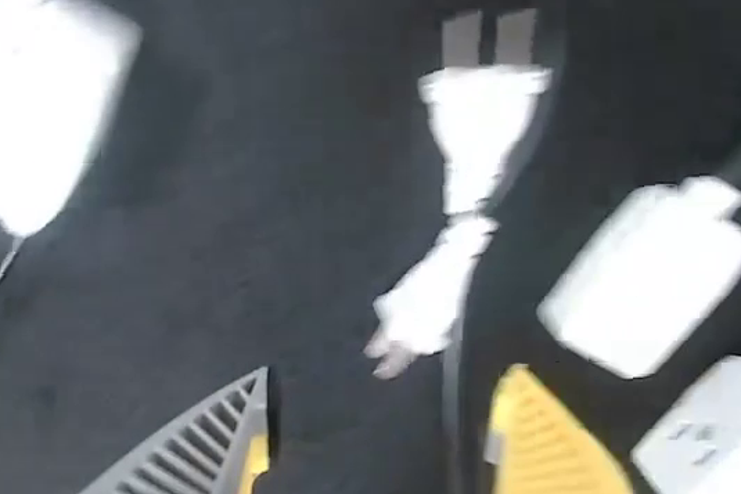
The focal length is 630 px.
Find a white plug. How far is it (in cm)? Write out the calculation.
Pixel: (669, 255)
Edges: (581, 353), (730, 186)
Size in pixels = sqrt((730 - 581)^2 + (353 - 186)^2) = 224 px
Real size ≈ 5.7 cm
Distance from the camera = focal length * real size / size in pixels = 630 * 5.7 / 224 = 16.0 cm
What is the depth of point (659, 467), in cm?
20.6
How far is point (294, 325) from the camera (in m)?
0.193
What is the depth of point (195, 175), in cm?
17.0
